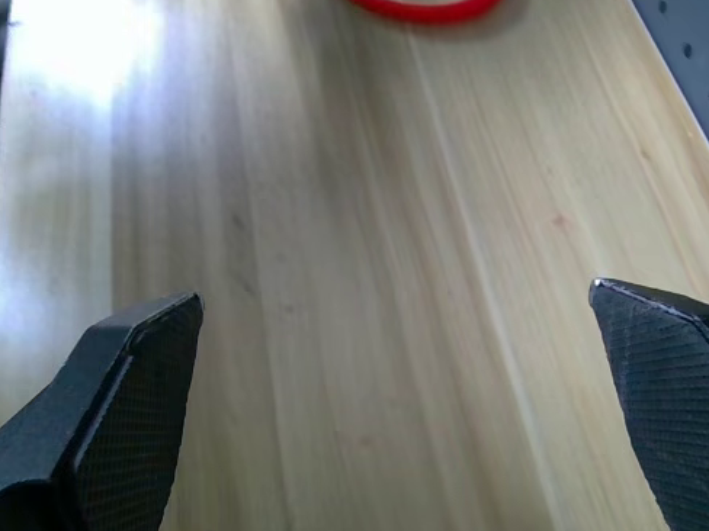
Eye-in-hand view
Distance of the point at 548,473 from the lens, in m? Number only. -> 0.173
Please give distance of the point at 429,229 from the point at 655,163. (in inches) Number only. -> 3.6
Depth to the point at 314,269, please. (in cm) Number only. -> 20.8
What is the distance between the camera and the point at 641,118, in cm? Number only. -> 22.5
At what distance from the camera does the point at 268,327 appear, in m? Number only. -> 0.201
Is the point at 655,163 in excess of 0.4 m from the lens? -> no
